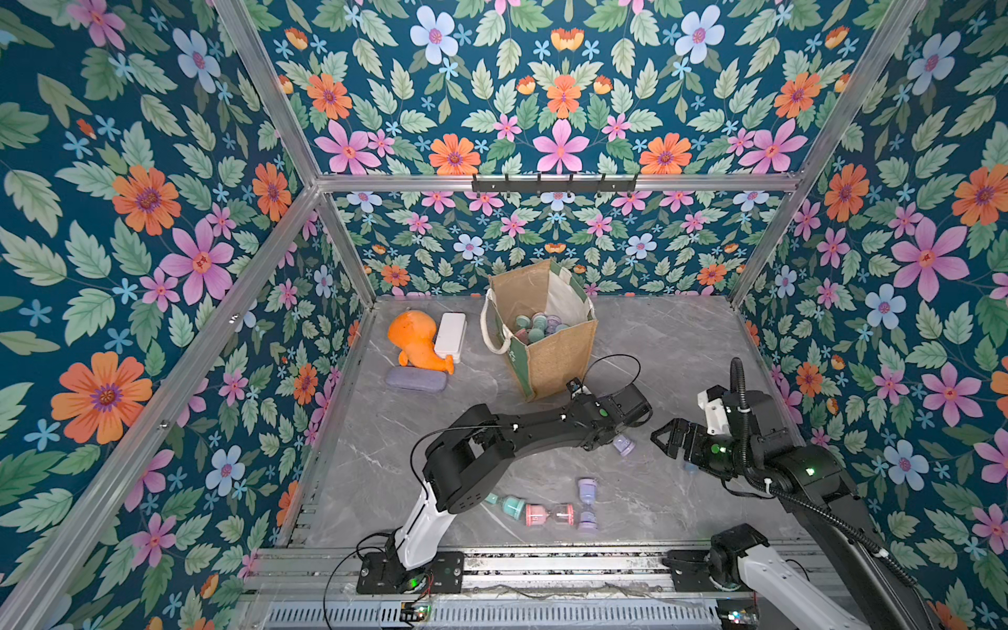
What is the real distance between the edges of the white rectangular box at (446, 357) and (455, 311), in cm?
14.6
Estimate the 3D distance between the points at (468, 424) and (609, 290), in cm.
84.3
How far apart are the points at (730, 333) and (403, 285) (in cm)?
101.7
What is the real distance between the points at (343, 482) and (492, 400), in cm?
38.6
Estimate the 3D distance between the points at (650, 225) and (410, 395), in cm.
79.8
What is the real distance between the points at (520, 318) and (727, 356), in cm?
60.4
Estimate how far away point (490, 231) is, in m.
1.080
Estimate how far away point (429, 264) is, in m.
1.164
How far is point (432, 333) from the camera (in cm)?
107.5
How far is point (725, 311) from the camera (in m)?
1.194
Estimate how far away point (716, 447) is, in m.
0.610
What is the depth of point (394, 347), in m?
1.097
